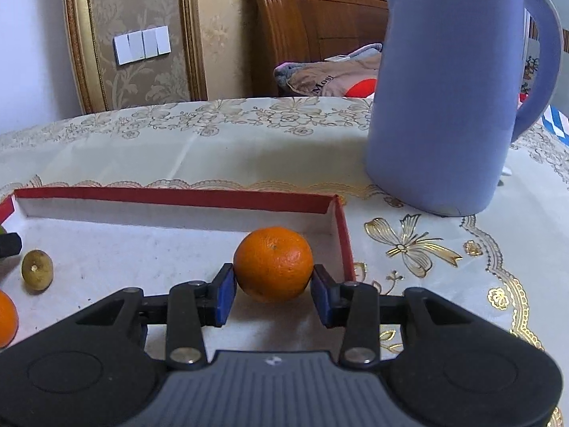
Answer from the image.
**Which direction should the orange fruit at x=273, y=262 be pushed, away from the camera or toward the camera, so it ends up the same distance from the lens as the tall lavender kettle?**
away from the camera

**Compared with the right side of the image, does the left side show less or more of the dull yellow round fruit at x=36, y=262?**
more

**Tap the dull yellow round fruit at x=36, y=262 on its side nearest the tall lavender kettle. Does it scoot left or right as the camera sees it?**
left

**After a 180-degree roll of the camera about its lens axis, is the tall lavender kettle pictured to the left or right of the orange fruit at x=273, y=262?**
left

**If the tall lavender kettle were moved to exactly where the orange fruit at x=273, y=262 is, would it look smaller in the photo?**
no

